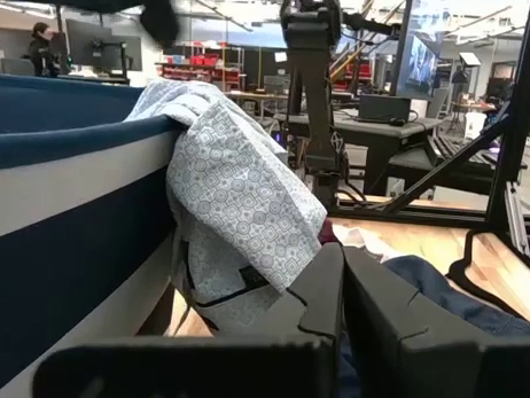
Query: How much more must the gripper move forward for its fingers to be level with the striped tub at pixel [55, 221]?
Result: 4.5 centimeters
Query: Relative to my gripper, is the striped tub at pixel [55, 221] on the left or the right?
Result: left
